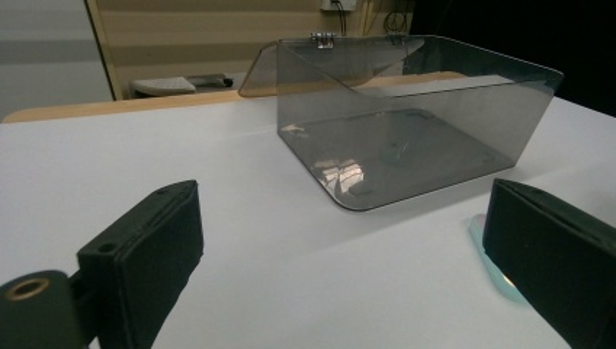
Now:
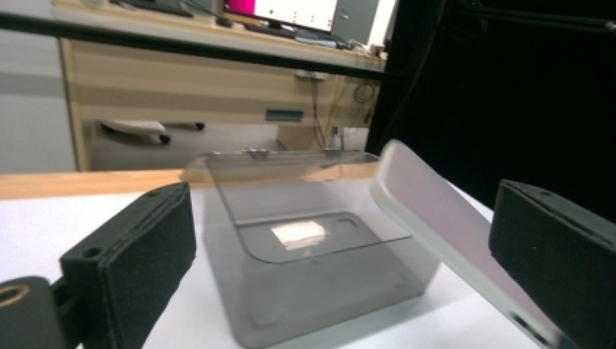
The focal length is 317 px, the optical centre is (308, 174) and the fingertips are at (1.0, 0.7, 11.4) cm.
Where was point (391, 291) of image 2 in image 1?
[480, 165]
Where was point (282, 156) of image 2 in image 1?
[349, 42]
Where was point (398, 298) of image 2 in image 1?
[490, 170]
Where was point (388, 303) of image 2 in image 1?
[481, 174]
